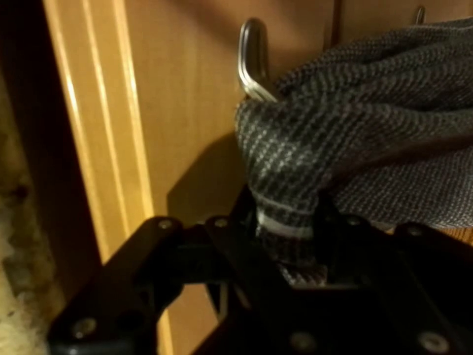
1. Before I go further, how long is the handle? Report lengths in mm.
About 32 millimeters.
2. Estimate how far from the lens the towel is. Report lengths in mm.
It's 138 millimeters away.
